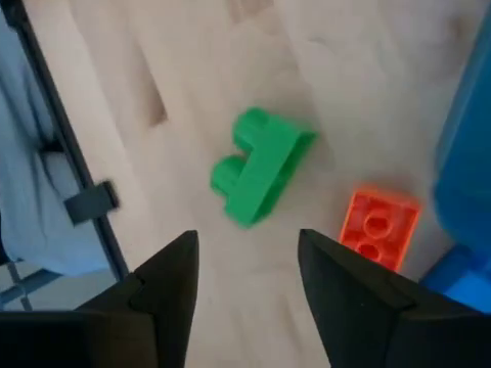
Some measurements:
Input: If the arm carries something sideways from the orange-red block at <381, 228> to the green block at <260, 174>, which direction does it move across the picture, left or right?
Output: left
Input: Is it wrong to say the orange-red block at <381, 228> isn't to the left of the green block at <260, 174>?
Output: no
